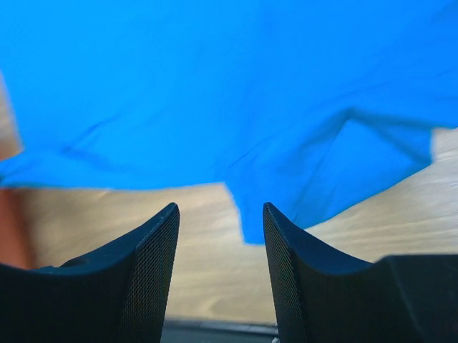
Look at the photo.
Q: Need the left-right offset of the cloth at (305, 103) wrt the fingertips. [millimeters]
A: right: 72 millimeters
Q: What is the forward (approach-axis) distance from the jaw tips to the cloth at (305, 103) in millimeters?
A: about 121 millimeters
